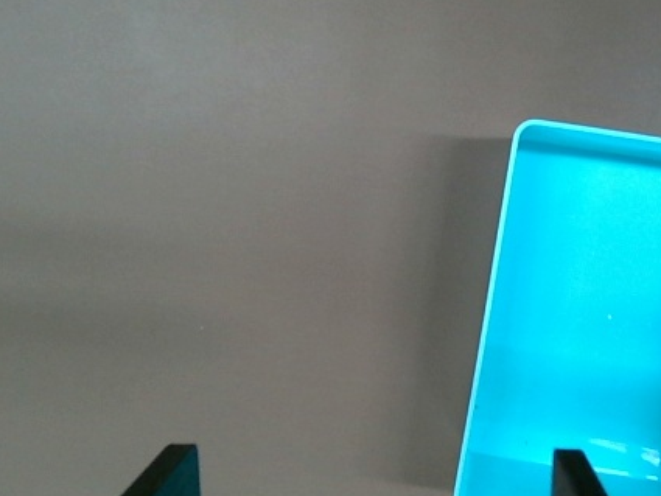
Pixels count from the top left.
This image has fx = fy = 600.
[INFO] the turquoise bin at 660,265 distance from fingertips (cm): 42.6
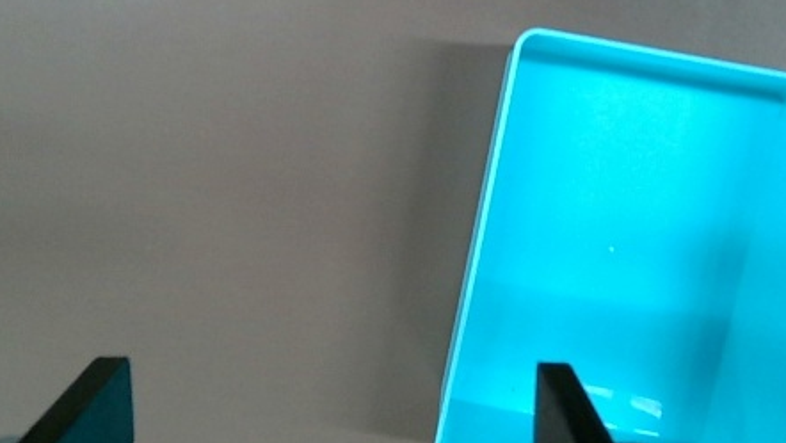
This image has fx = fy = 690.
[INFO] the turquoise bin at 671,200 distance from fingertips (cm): 44.0
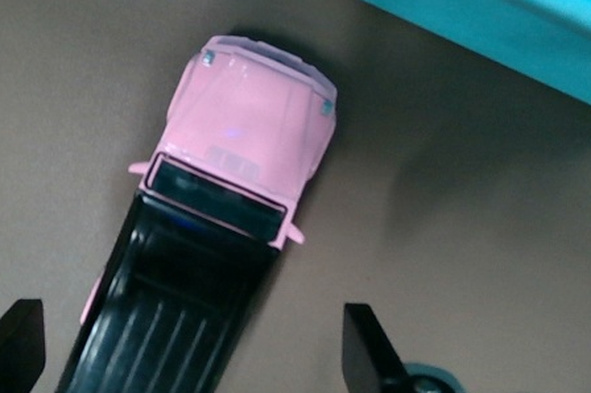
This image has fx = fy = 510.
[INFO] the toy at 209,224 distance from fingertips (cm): 3.7
